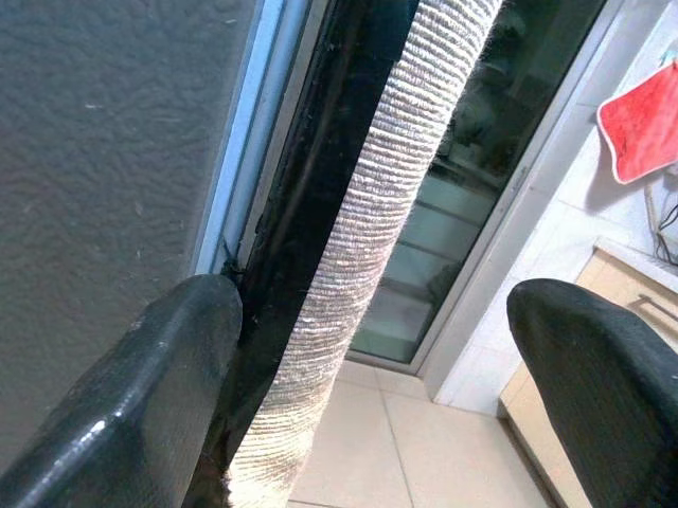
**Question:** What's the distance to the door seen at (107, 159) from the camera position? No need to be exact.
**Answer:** 89 mm

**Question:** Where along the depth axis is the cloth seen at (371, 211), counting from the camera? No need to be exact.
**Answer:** 94 mm

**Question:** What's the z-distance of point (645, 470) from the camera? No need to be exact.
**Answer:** 61 mm

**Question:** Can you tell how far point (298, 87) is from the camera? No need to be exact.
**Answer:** 86 mm

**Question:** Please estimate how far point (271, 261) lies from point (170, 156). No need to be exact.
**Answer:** 32 mm

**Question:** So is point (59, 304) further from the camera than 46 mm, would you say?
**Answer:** Yes

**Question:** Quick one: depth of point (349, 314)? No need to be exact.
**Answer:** 111 mm

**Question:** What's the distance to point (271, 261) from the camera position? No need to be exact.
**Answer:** 94 mm

